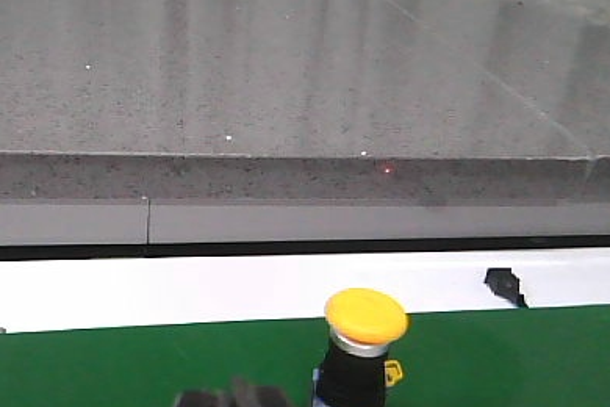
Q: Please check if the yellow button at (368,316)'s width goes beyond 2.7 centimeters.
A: Yes
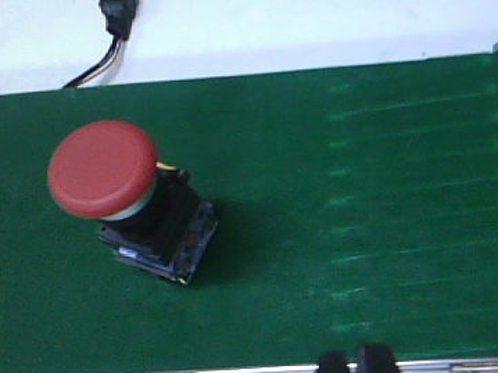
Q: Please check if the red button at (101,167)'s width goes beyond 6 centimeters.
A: No
